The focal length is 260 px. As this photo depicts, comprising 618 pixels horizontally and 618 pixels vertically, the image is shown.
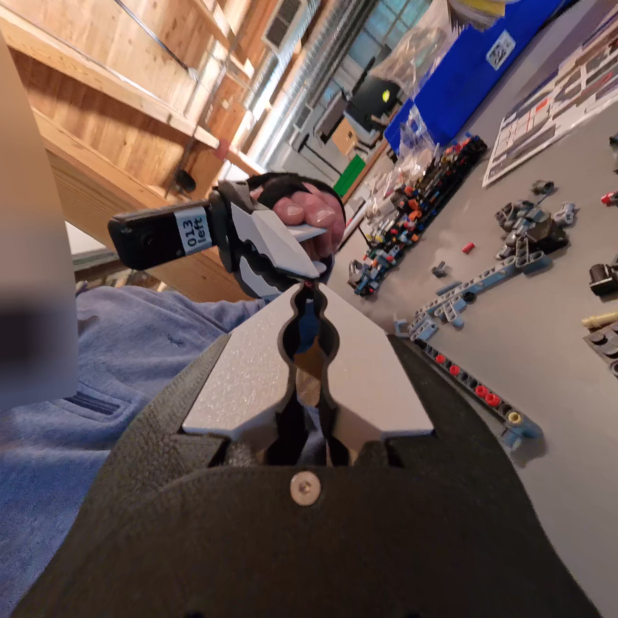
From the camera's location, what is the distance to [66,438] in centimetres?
19.9

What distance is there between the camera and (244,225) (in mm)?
185

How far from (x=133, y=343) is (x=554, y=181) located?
42.5 cm

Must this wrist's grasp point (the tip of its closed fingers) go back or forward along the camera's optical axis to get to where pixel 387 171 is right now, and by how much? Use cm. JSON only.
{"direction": "forward", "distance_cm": 84.5}

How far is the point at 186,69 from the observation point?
3.353 meters

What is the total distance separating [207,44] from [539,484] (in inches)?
213.11

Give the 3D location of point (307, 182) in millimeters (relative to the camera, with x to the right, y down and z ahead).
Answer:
(-2, -111, 226)

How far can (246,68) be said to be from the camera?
4.189 m

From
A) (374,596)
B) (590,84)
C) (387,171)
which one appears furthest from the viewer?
(387,171)

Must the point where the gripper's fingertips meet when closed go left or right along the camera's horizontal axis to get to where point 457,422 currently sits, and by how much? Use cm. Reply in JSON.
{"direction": "right", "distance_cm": 3.7}

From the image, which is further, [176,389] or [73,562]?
[176,389]

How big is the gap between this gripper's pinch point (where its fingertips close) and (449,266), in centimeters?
16.7

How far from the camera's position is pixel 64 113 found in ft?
8.353

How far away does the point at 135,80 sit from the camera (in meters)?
3.024

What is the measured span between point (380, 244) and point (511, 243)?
7.83 inches

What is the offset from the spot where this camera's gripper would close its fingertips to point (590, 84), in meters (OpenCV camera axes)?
(0.241, -0.177, 0.070)

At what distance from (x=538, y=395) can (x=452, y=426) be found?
9.4cm

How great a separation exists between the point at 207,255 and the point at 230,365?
0.753 metres

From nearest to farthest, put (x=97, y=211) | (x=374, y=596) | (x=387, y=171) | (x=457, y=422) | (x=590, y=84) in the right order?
(x=374, y=596) → (x=457, y=422) → (x=590, y=84) → (x=97, y=211) → (x=387, y=171)

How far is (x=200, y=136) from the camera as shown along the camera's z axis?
414.5cm

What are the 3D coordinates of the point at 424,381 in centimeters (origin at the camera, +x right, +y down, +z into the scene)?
(3.4, 2.1, 7.7)

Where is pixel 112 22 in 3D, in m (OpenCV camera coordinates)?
(-1.863, -2.722, 2.463)

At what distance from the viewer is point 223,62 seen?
3.537 meters

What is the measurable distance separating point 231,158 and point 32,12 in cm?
309.0

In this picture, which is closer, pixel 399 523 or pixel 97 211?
pixel 399 523

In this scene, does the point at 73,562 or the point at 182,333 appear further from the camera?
the point at 182,333

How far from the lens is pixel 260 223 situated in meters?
0.164
